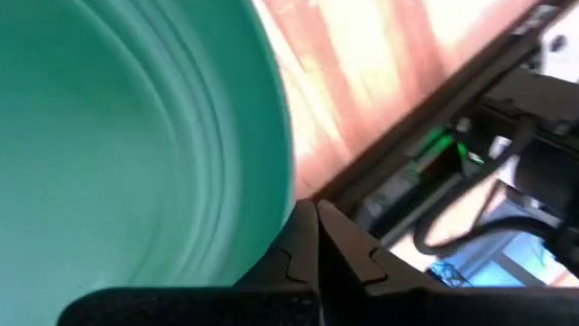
The distance between the camera and the spot at x=546, y=86 comes out to 6.5 inches.
A straight line from the spot at x=565, y=199 to the spot at x=546, y=86 would be 2.2 inches long.
Compared with the spot at x=74, y=22, the spot at x=412, y=31 is farther from the lens by 2.4 inches.
Seen from the camera, the spot at x=501, y=199 lies at a depth of 10.9 inches.
Measured in 3D, the distance from the spot at x=74, y=22 to the spot at x=501, y=199 is 12.0 inches.
Looking through the camera, the spot at x=565, y=199 is about 6.3 inches away.
